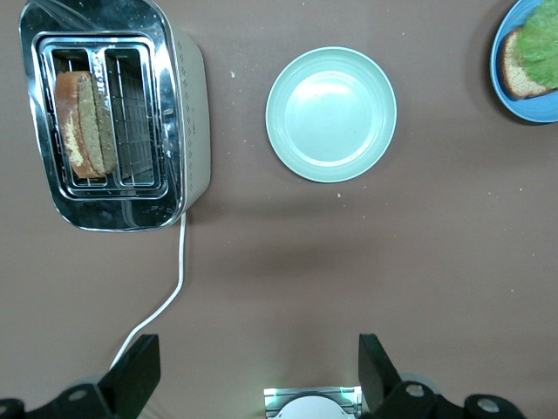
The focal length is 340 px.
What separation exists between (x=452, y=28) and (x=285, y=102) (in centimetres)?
27.5

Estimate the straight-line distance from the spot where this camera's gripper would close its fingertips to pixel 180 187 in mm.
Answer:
253

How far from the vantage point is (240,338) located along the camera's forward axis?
2.075 ft

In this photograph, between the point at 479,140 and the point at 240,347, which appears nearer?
the point at 479,140

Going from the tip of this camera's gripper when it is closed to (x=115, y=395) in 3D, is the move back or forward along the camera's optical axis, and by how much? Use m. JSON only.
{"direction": "back", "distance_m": 0.052}

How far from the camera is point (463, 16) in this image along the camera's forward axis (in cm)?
49.9

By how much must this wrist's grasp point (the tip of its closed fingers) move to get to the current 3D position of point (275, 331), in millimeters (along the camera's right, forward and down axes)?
(-2, 466, 158)

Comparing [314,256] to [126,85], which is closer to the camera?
[126,85]

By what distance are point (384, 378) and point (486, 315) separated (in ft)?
2.106

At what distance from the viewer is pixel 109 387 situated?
11.3 cm

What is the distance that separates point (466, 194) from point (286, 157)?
0.313 m

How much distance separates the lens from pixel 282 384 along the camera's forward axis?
0.663 m

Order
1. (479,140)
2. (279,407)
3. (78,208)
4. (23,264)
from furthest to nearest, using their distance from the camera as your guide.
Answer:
1. (279,407)
2. (23,264)
3. (479,140)
4. (78,208)

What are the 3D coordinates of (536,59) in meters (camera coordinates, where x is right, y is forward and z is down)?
(0.373, 0.491, -0.224)

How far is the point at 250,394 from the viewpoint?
2.193 feet

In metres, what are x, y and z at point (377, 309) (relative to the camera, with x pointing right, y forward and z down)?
(0.176, 0.624, 0.178)

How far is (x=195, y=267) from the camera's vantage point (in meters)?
0.592

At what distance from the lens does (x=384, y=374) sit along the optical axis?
115 mm

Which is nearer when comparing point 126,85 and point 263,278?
point 126,85

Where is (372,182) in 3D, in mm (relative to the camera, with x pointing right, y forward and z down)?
(151, 561, -52)

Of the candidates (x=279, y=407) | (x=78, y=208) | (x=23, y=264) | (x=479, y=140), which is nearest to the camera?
(x=78, y=208)

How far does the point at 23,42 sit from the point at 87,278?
0.397m

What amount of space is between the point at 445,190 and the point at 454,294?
0.655 feet

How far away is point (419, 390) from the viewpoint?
0.103 m

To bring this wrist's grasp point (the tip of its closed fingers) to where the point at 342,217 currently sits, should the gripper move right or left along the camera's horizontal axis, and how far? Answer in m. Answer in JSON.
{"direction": "right", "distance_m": 0.113}

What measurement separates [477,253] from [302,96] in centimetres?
41.4

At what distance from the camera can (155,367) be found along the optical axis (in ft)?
0.481
